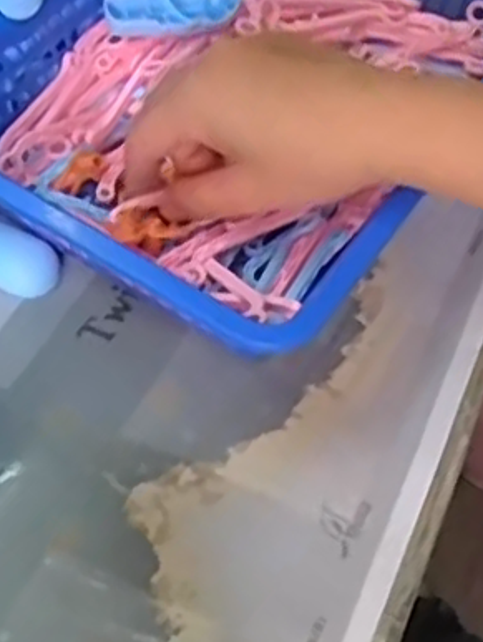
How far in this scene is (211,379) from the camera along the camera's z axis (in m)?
0.394

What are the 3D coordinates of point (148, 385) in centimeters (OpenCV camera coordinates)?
(-3.9, 2.7, 39.3)

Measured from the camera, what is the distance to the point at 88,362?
1.316 ft

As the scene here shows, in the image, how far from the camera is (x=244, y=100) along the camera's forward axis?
1.186ft

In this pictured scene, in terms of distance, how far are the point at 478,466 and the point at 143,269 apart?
877mm

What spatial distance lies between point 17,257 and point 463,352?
20.7 centimetres

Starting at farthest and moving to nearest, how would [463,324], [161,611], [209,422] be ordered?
[463,324]
[209,422]
[161,611]

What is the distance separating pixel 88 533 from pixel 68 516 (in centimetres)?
1.0

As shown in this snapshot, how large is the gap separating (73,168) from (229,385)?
14.0 centimetres

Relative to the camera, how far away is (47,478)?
364 mm

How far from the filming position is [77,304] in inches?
16.52

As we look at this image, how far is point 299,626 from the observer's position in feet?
1.122

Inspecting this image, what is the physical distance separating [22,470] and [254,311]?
0.112m

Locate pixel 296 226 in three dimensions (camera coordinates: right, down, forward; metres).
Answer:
(0.026, -0.045, 0.435)

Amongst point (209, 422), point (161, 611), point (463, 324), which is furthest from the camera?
point (463, 324)

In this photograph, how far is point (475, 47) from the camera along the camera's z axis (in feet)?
1.635

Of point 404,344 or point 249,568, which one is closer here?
point 249,568

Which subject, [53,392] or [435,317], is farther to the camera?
[435,317]

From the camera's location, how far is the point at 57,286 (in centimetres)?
42.4

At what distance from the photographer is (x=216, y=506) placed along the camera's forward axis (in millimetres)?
364

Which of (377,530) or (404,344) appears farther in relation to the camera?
(404,344)

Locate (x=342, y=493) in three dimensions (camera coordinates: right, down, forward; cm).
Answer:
(4.0, 6.9, 37.1)

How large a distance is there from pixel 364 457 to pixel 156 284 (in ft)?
0.367
